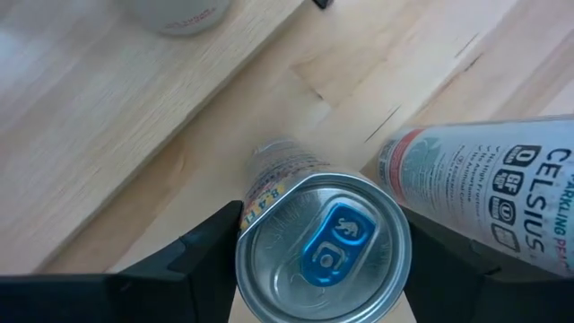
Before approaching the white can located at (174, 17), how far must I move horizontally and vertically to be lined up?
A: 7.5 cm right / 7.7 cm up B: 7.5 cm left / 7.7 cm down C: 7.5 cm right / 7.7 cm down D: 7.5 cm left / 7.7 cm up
D: 7.5 cm left / 7.7 cm up
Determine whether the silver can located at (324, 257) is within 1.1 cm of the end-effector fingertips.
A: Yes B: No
B: No
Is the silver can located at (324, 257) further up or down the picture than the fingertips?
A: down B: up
A: down
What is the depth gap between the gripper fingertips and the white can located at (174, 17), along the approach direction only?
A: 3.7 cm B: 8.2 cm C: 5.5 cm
B: 8.2 cm
